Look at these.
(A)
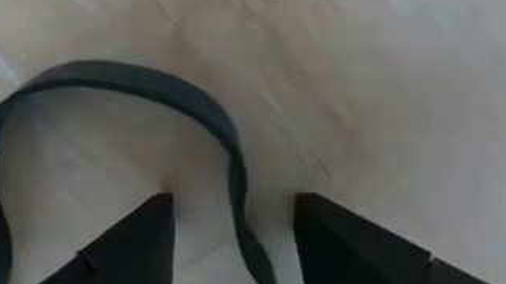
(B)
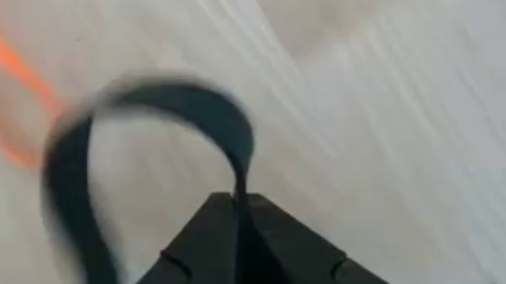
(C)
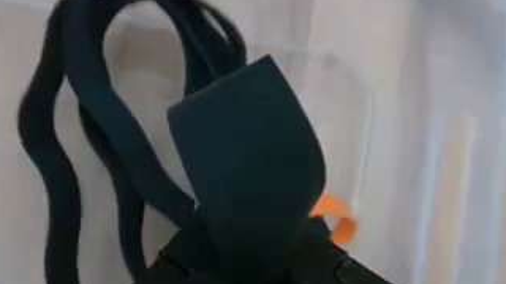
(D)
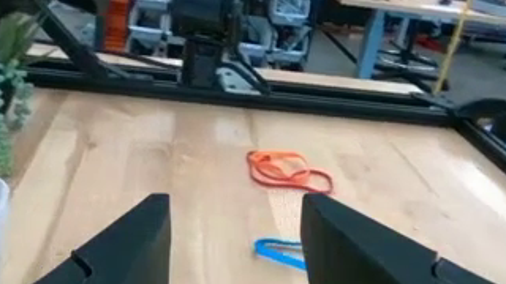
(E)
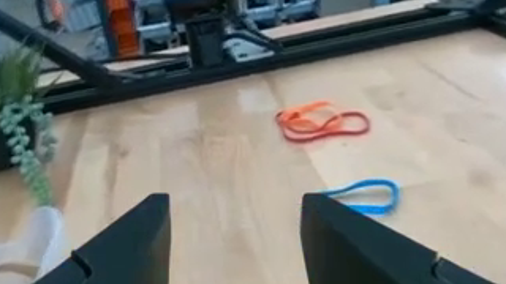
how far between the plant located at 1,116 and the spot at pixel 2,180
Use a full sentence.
Taking depth into account, the plant located at 1,116 and the spot at pixel 2,180 are 70 millimeters apart.
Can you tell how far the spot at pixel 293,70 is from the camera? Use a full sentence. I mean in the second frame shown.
The spot at pixel 293,70 lies at roughly 168 millimeters from the camera.
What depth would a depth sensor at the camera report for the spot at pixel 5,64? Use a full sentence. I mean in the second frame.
Relative to the camera, the spot at pixel 5,64 sits at a depth of 167 millimeters.
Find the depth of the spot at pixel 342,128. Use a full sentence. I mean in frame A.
Seen from the camera, the spot at pixel 342,128 lies at a depth of 92 millimeters.
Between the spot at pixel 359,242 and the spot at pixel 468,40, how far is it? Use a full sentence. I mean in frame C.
The distance from the spot at pixel 468,40 to the spot at pixel 359,242 is 87 millimeters.
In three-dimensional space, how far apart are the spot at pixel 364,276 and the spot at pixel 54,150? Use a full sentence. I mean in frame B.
The actual distance between the spot at pixel 364,276 and the spot at pixel 54,150 is close to 125 millimeters.
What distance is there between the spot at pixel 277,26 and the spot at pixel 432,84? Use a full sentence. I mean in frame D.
distance from the spot at pixel 277,26 to the spot at pixel 432,84 is roughly 1454 millimeters
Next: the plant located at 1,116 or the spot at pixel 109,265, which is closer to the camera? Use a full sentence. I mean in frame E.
The nearer to the camera, of the plant located at 1,116 and the spot at pixel 109,265, is the spot at pixel 109,265.
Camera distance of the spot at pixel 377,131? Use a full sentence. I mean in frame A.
Measured from the camera, the spot at pixel 377,131 is 94 millimeters away.
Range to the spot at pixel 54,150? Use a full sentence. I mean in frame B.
The z-distance from the camera to the spot at pixel 54,150 is 165 millimeters.
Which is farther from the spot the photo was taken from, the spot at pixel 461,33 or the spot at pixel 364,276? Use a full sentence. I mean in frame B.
Comparing the spot at pixel 364,276 and the spot at pixel 461,33, the more distant object is the spot at pixel 461,33.
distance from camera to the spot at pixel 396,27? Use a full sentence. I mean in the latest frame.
The camera depth at the spot at pixel 396,27 is 715 millimeters.
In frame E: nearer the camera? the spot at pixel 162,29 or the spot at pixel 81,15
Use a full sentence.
From the camera's viewpoint, the closer of the spot at pixel 162,29 and the spot at pixel 81,15 is the spot at pixel 162,29.
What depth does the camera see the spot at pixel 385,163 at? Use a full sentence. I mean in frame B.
The camera sees the spot at pixel 385,163 at a depth of 166 millimeters.
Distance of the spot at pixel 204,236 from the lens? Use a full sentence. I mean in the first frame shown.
The camera is separated from the spot at pixel 204,236 by 96 millimeters.
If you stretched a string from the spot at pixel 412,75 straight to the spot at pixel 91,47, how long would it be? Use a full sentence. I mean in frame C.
The straight-line distance between the spot at pixel 412,75 and the spot at pixel 91,47 is 118 millimeters.
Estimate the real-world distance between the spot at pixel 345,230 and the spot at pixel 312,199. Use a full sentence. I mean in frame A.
The distance from the spot at pixel 345,230 to the spot at pixel 312,199 is 13 millimeters.
